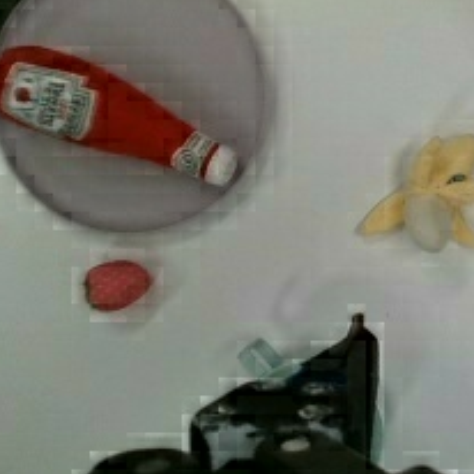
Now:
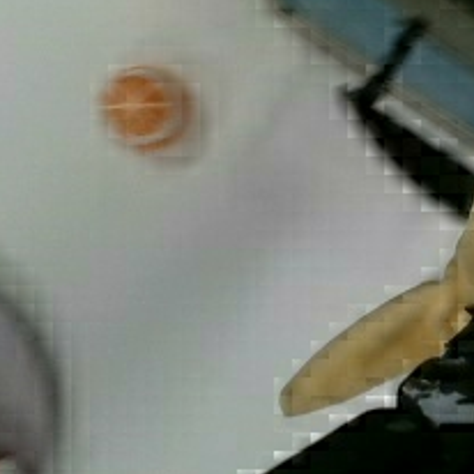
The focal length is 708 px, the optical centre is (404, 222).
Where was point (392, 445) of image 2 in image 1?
on the gripper
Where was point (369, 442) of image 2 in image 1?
on the gripper
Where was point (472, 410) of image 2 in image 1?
on the gripper
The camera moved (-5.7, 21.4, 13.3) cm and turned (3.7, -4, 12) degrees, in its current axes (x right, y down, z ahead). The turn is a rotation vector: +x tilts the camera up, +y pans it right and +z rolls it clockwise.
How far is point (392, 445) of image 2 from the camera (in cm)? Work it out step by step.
Same point in image 1: it moves with the camera, so can't triangulate
Depth ≈ 10.3 cm
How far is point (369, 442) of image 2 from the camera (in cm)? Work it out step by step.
Same point in image 1: it moves with the camera, so can't triangulate
Depth ≈ 10.2 cm
